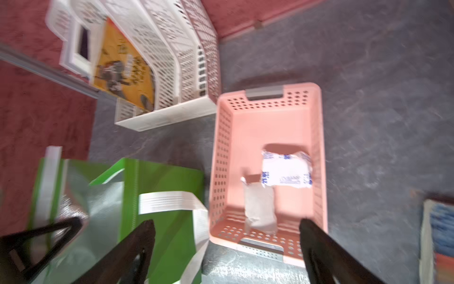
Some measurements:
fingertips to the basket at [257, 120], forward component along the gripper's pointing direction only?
Roughly 326 mm.

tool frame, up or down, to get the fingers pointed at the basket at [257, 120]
Down.

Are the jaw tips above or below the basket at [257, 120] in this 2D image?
Below.

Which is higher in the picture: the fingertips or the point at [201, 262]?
The fingertips.

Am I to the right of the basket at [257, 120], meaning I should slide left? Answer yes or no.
No.

